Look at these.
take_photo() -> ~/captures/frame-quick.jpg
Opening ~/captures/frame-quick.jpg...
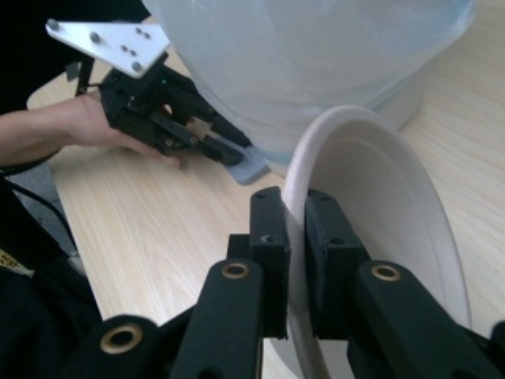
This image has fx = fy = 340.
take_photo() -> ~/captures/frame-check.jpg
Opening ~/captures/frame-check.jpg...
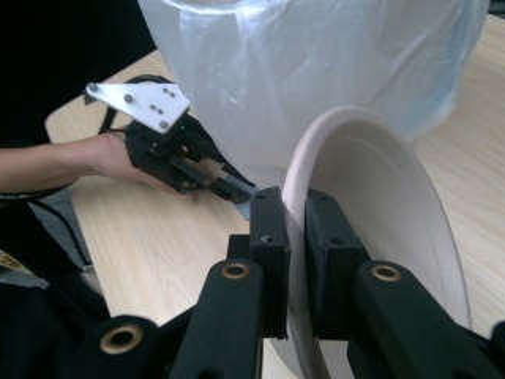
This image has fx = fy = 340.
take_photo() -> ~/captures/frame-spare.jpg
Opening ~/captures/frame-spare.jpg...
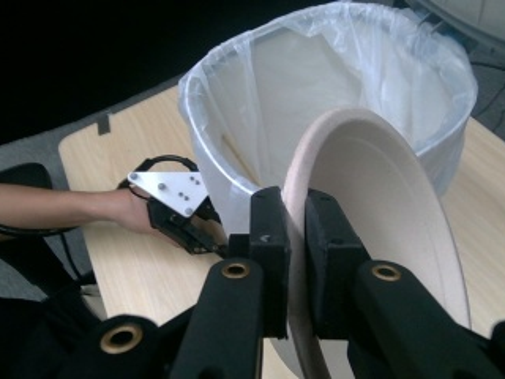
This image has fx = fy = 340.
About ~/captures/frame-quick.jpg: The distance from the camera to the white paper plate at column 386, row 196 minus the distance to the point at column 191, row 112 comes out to -16.0 centimeters.
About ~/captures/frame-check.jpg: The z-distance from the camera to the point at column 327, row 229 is 8.1 centimeters.
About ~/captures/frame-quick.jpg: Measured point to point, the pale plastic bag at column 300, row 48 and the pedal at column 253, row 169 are 17.1 centimeters apart.
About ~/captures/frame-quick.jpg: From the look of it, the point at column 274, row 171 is 33.1 centimeters from the camera.
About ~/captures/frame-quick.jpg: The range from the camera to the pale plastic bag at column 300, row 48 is 17.2 centimeters.
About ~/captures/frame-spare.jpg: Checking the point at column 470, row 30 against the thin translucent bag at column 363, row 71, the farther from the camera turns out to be the thin translucent bag at column 363, row 71.
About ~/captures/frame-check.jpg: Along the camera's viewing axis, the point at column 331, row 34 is 16.4 centimeters out.
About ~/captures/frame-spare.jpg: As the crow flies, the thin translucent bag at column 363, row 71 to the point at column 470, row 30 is 9.9 centimeters.
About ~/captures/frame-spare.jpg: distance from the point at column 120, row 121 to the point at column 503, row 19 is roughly 56.6 centimeters
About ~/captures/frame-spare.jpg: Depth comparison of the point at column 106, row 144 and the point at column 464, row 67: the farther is the point at column 106, row 144.
